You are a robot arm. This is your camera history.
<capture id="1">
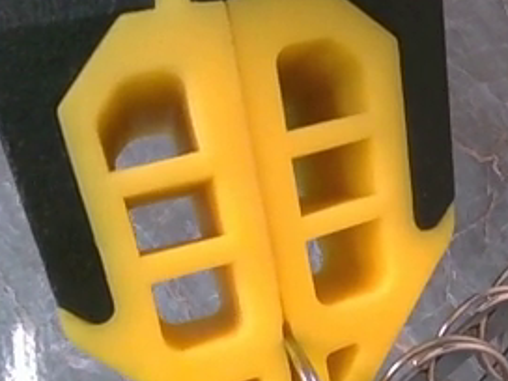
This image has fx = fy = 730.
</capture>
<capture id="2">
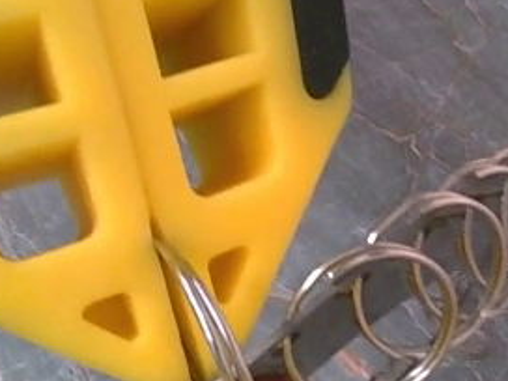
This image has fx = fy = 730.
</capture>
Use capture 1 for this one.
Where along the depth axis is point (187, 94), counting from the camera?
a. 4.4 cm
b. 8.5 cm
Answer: b
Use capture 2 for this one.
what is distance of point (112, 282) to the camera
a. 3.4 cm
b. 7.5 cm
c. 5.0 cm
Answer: b
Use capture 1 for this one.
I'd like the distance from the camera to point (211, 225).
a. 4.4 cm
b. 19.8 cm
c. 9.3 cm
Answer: c
